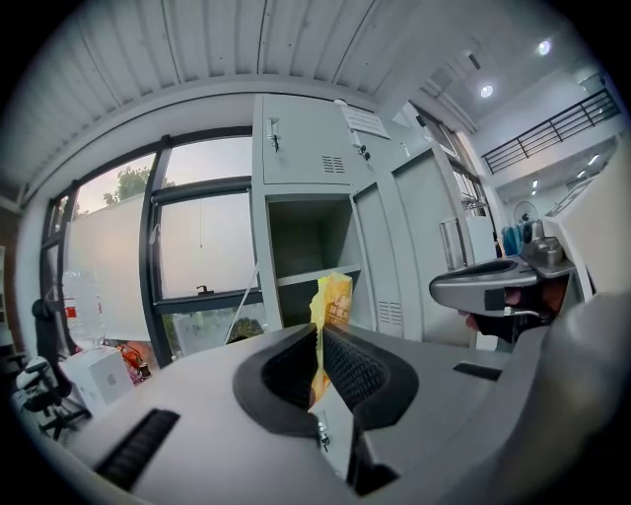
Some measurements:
> Checking: how far is pixel [454, 214] from pixel [326, 322] (metres)?
0.282
> Say which is nearer to the lens: pixel [262, 280] or pixel [279, 221].
pixel [262, 280]
> Please give distance of pixel [238, 150] from the packet at [332, 301]. Give it in metres.
1.552
